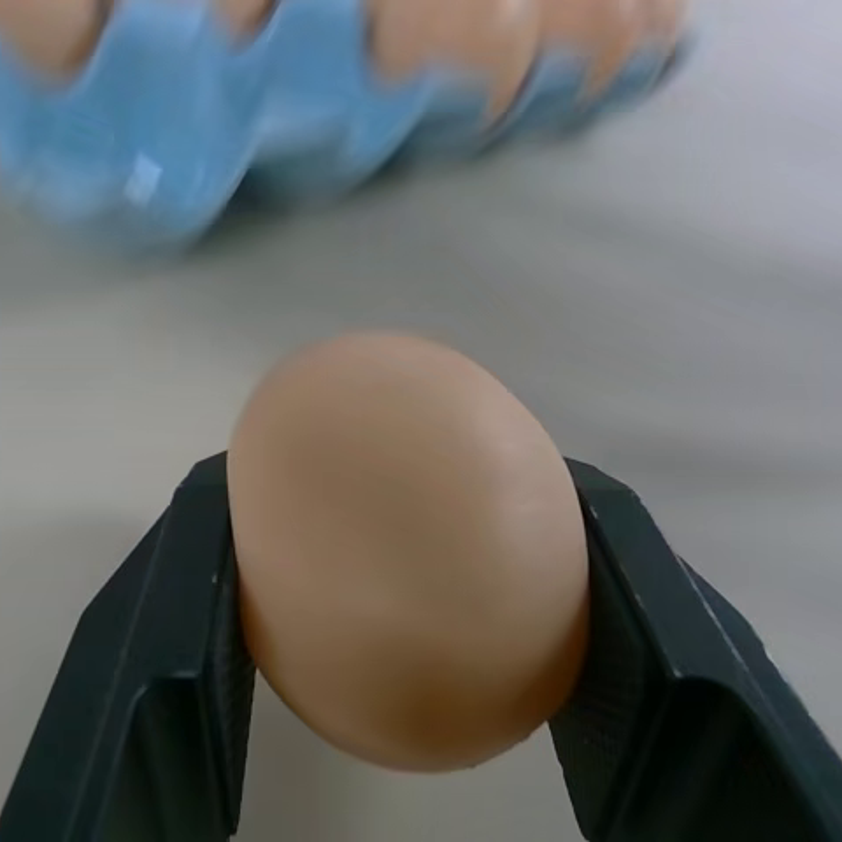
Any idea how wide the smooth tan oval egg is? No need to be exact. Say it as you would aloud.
Three centimetres
